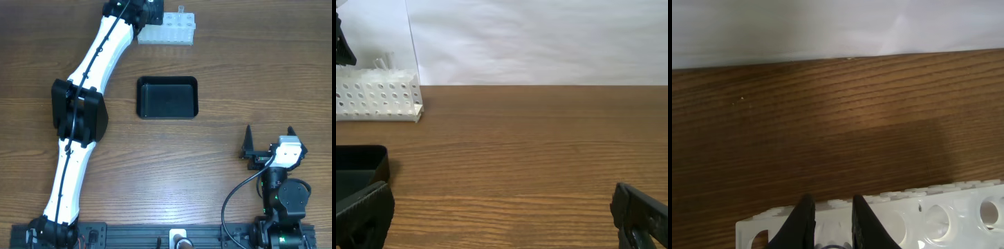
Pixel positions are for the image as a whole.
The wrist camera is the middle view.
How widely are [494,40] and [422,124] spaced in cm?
27.4

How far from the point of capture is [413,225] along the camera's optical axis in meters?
0.272

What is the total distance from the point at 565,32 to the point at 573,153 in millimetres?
326

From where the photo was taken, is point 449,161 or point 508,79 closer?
point 449,161

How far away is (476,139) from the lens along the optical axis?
42.1cm

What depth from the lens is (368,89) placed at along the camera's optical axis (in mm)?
437

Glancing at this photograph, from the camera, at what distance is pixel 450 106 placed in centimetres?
52.5

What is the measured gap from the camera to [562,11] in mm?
531

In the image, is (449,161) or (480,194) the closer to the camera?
(480,194)

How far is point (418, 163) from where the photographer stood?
1.194 ft

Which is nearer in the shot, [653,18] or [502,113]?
[502,113]

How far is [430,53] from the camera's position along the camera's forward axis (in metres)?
0.587

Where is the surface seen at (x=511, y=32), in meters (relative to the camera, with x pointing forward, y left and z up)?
(0.559, -0.023, 0.226)

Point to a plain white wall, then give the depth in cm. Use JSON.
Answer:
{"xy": [558, 41], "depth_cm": 57.0}

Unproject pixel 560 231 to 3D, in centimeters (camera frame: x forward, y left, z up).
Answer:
(26.7, -7.0, -12.7)

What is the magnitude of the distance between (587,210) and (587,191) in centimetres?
3.2

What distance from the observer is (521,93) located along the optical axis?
0.592 m

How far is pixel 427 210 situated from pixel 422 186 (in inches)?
1.68
